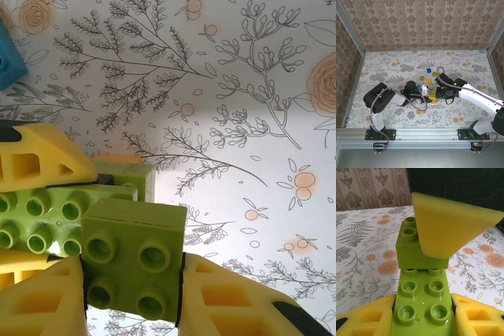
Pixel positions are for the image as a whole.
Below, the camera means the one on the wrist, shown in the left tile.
Prompt: Give me the width of the square lime brick at pixel [135, 258], please. (in mm)
Response: approx. 30 millimeters

Prompt: Give me the depth of the square lime brick at pixel [135, 258]. (in mm)
Response: approx. 80 millimeters

